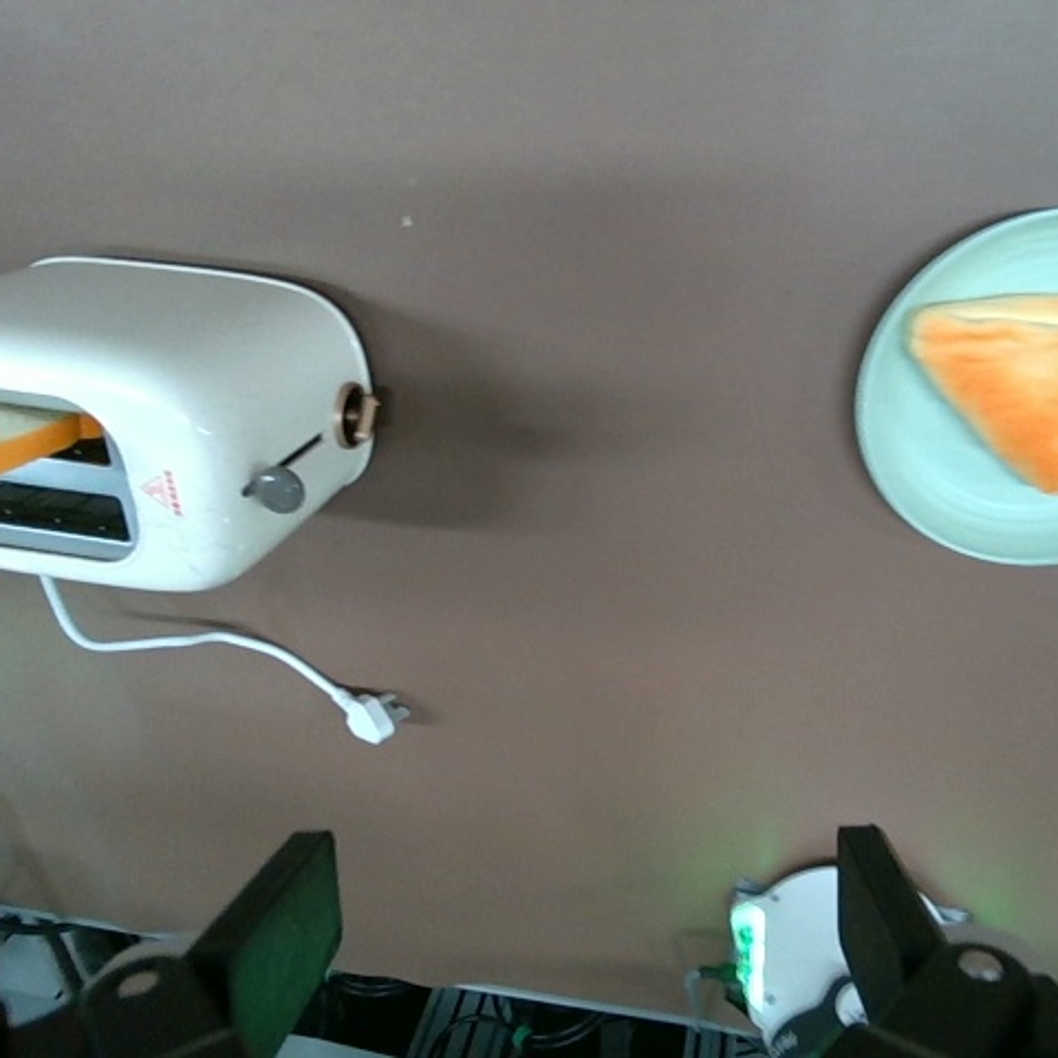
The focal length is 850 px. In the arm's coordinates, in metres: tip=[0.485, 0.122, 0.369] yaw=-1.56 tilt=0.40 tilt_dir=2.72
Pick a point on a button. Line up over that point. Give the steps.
Button: at (276, 486)
Going straight down, the gripper lands at: (748, 317)
Offset right in the picture ~ -0.212 m
Offset up in the picture ~ -0.049 m
Picture right, in the arm's axes = (cos(yaw), sin(yaw)) = (cos(-1.56), sin(-1.56)) = (0.011, -1.000)
Picture up, in the arm's axes = (-sin(yaw), cos(yaw)) = (1.000, 0.011)
Move = offset right * picture right + offset up * picture up = -0.212 * (0.011, -1.000) + (-0.049) * (1.000, 0.011) = (-0.051, 0.211) m
Goal = tip + move = (0.485, 0.122) + (-0.051, 0.211) = (0.434, 0.333) m
Distance to move = sqrt((-0.051)**2 + 0.211**2) = 0.217 m
Lined up before the move (within 0.02 m)? 0.217 >= 0.02, so no
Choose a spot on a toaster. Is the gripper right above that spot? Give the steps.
Toaster: at (153, 375)
Going straight down, the gripper lands at: (748, 317)
Offset right in the picture ~ -0.256 m
Offset up in the picture ~ 0.006 m (measured in the arm's xy plane; from this camera angle, the point appears below the landing spot)
Picture right, in the arm's axes = (cos(yaw), sin(yaw)) = (cos(-1.56), sin(-1.56)) = (0.011, -1.000)
Picture up, in the arm's axes = (-sin(yaw), cos(yaw)) = (1.000, 0.011)
Move = offset right * picture right + offset up * picture up = -0.256 * (0.011, -1.000) + 0.006 * (1.000, 0.011) = (0.003, 0.256) m
Goal = tip + move = (0.485, 0.122) + (0.003, 0.256) = (0.488, 0.378) m
Distance to move = sqrt(0.003**2 + 0.256**2) = 0.256 m
Lined up (within 0.02 m)? 0.256 >= 0.02, so no
